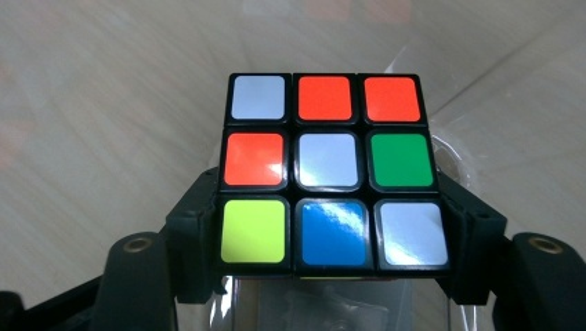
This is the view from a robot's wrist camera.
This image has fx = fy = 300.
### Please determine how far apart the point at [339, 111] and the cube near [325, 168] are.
1.8 cm

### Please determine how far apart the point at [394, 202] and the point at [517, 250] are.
2.7 cm

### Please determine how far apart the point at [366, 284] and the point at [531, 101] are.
12.9 cm

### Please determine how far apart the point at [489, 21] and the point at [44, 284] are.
26.5 cm

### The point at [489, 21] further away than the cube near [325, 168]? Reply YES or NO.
YES

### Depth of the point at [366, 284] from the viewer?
13.9 cm

